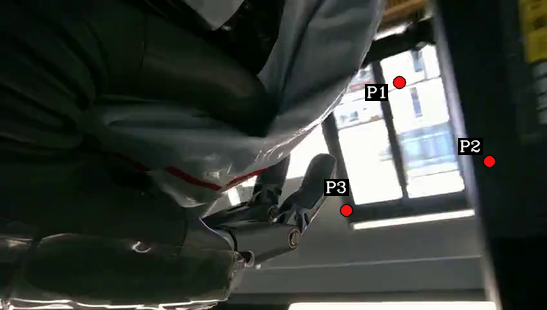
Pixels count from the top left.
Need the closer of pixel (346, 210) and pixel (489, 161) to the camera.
Pixel (489, 161)
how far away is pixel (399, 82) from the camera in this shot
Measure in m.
2.71 metres
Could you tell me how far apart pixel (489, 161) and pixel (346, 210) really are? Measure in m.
2.71 metres
